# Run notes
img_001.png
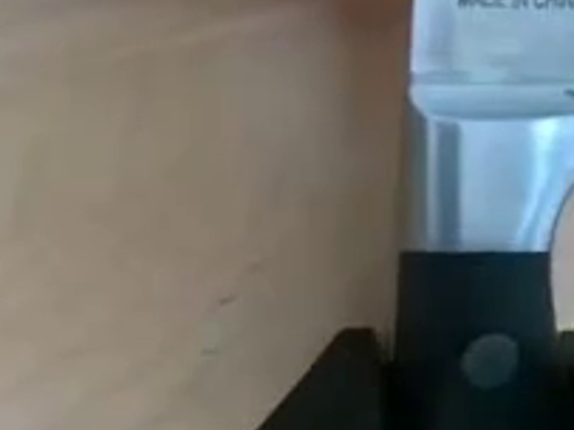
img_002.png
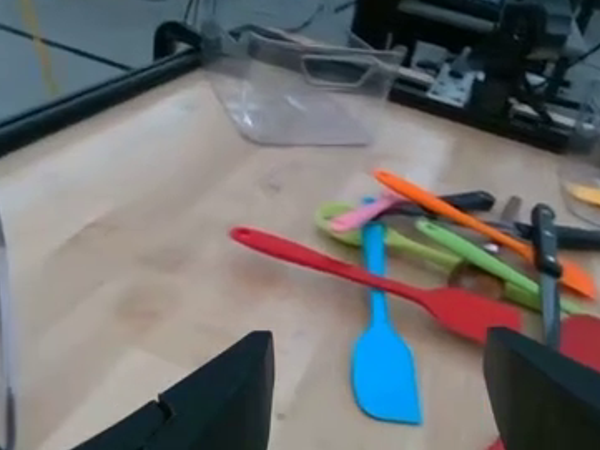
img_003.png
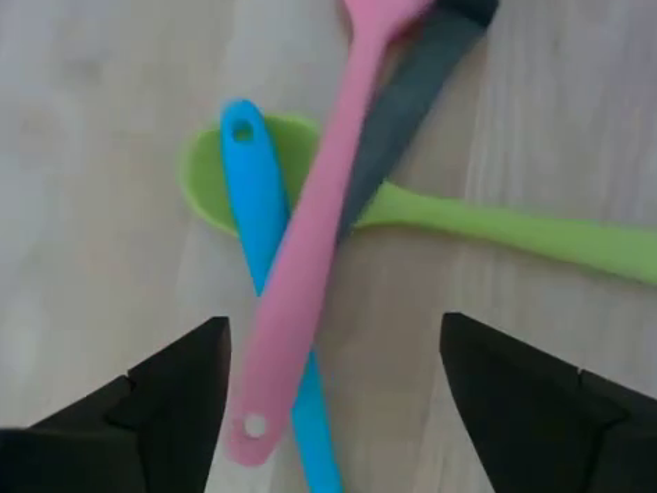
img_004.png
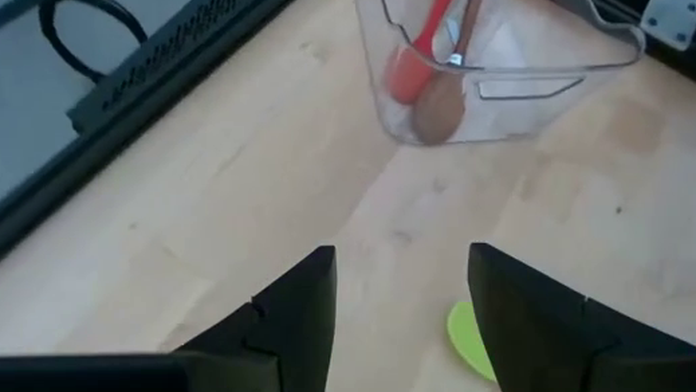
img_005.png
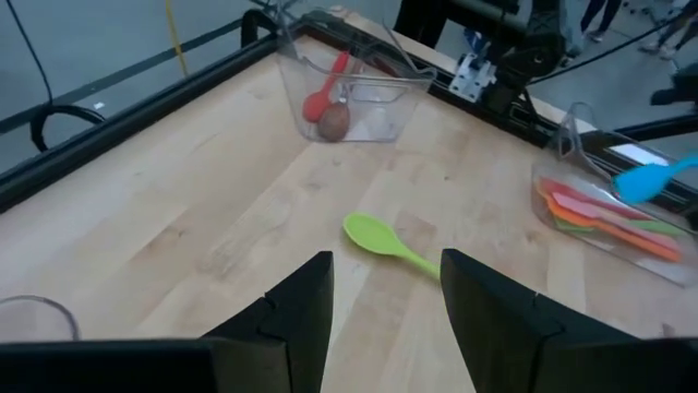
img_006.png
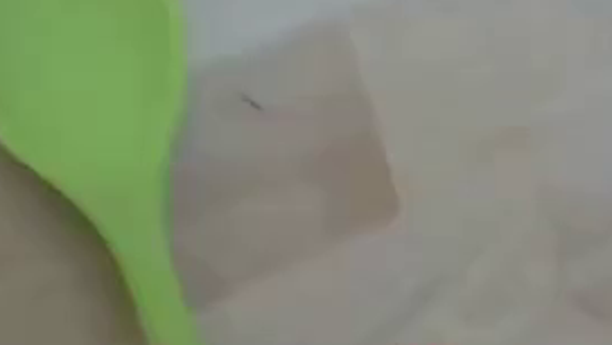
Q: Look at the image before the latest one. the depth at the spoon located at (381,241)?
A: around 36.7 centimeters
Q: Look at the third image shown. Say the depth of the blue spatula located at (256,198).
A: around 13.9 centimeters
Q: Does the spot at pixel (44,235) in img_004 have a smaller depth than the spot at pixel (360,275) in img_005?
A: yes
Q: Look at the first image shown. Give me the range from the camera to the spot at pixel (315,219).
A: around 9.3 centimeters
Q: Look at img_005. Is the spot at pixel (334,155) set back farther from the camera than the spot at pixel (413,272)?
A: yes
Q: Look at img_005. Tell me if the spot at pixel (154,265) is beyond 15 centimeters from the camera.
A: yes
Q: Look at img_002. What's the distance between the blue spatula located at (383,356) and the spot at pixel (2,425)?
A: around 20.4 centimeters
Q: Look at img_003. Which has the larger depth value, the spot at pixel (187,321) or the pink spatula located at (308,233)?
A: the spot at pixel (187,321)
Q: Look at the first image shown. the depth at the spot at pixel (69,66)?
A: around 8.6 centimeters
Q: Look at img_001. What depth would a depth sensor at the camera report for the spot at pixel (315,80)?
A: around 8.9 centimeters
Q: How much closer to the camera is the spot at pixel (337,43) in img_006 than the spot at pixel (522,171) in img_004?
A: 17.6 centimeters
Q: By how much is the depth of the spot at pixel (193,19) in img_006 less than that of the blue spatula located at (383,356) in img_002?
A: 16.9 centimeters
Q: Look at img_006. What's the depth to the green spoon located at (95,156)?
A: around 13.1 centimeters
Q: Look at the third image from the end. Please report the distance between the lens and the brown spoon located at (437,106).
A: around 32.3 centimeters
